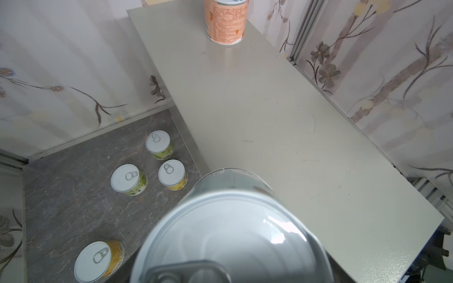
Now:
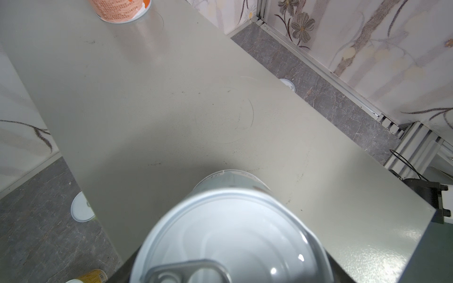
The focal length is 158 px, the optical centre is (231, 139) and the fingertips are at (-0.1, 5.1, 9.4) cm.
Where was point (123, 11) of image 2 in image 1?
[229, 38]
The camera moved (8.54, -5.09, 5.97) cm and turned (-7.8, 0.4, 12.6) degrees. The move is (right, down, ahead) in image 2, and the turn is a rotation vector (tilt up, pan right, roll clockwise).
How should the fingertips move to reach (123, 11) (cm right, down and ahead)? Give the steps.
In image 1: (229, 38)
Lens distortion: small
Corrected for the turn = (229, 38) rotated by (7.8, -0.4, -12.6) degrees = (201, 8)
Disparity in x = 201 − 123 = 78 px
Pixels from centre = 201 − 231 = -30 px
Depth = (focal length × move right − pixels from centre × move ahead) ÷ disparity = (158 × 8.54 − (-30) × 5.97) ÷ 78 = (1349.32 − (-179.1)) ÷ 78 = 1528.42 ÷ 78 = 19.6 cm
Right of the camera ≈ -13.4 cm
Down from the camera ≈ -14.9 cm
From the fingertips = (right, down, depth) − fingertips = (-13.4, -14.9, 19.6) − (-0.1, 5.1, 9.4) = (-13.3, -20.0, 10.2) cm
If I closed now, would that point be between the fingertips? no
